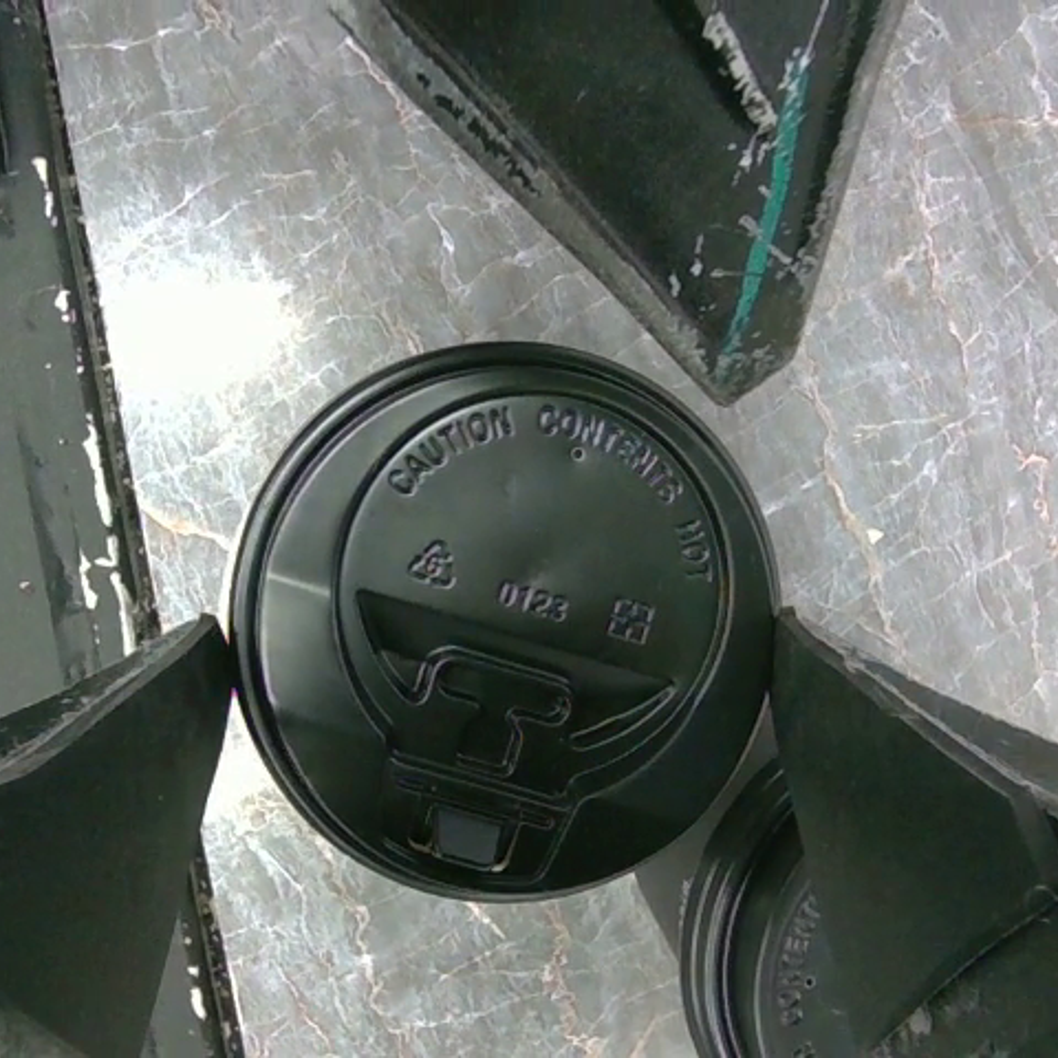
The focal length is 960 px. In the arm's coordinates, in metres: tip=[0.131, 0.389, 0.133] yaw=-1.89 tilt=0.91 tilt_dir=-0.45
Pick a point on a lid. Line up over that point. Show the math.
Lid: pixel (508, 583)
Where the gripper would land: (496, 639)
Error right in the picture ≈ 0.000 m
Error up in the picture ≈ 0.009 m
Picture right, in the arm's axes = (cos(yaw), sin(yaw)) = (cos(-1.89), sin(-1.89)) = (-0.314, -0.949)
Picture up, in the arm's axes = (-sin(yaw), cos(yaw)) = (0.949, -0.314)
Move = error right × picture right + error up × picture up = 0.000 × (-0.314, -0.949) + 0.009 × (0.949, -0.314) = (0.009, -0.003) m
New position = tip + move = (0.131, 0.389) + (0.009, -0.003) = (0.140, 0.386) m
Distance to move = √(0.009² + (-0.003)²) = 0.009 m
Lined up before the move (within 0.02 m)? 0.009 < 0.02, so yes
